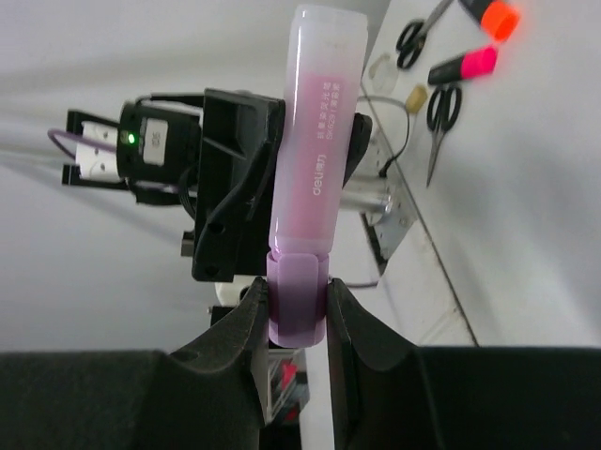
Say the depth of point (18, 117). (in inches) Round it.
31 inches

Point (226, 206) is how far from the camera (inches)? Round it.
7 inches

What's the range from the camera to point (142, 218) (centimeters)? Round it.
103 centimeters

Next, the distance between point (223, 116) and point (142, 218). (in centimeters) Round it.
95 centimeters

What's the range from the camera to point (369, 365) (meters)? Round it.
0.06 meters

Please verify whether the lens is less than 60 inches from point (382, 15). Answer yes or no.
Yes

